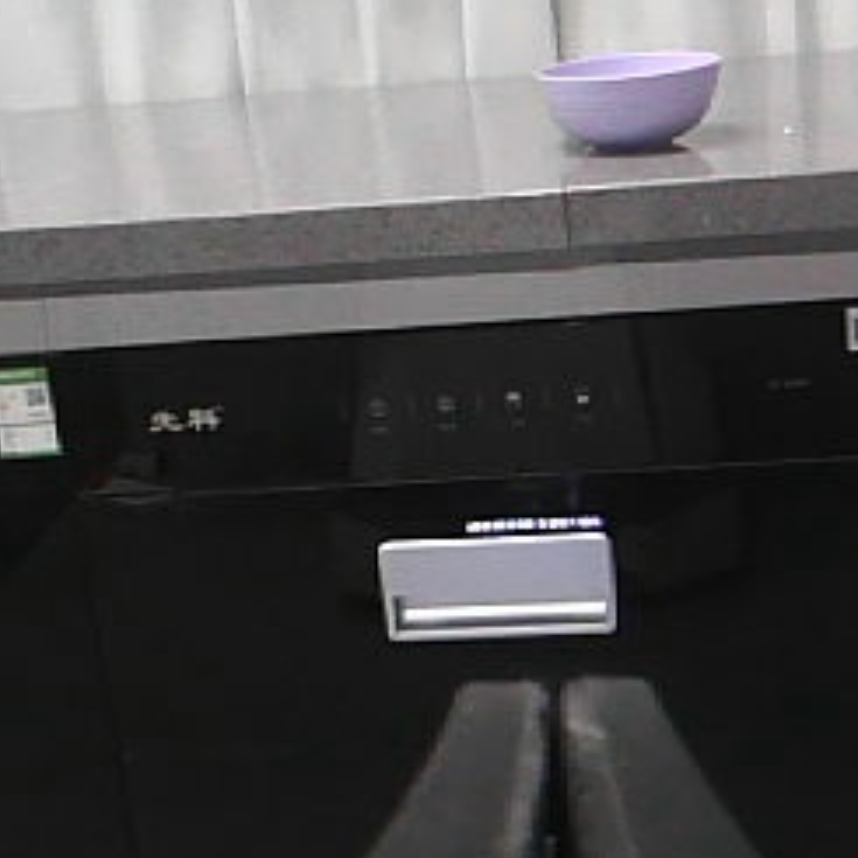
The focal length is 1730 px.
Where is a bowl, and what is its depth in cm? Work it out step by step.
Pixel: (625, 99)
Opposite edges: (549, 104), (714, 96)
Span in the image = sqrt((714 - 549)**2 + (104 - 96)**2) = 165 px
Actual span ~ 11.5 cm
Distance from the camera = focal length * actual span / span in the image = 1730 * 11.5 / 165 = 120.6 cm
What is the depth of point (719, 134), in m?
1.27
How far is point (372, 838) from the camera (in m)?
1.29
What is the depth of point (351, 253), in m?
1.11
